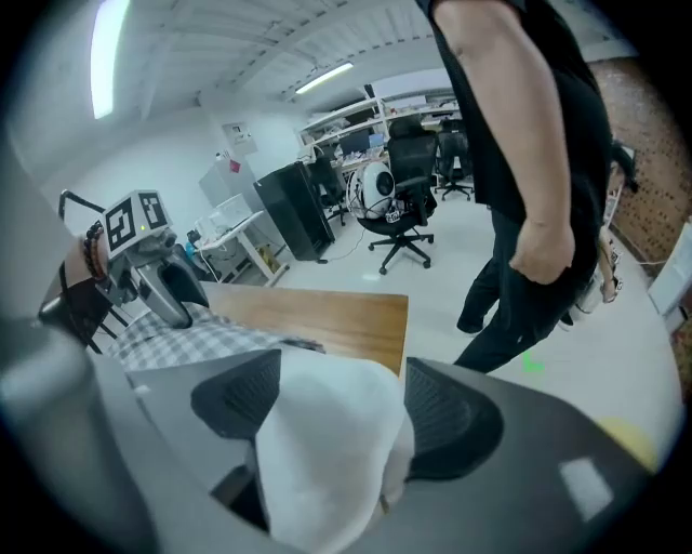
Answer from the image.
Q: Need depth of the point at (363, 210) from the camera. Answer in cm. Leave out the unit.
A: 115.4
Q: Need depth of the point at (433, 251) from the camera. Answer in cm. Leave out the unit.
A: 132.7
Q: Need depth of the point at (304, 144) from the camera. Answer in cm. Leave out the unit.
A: 300.1
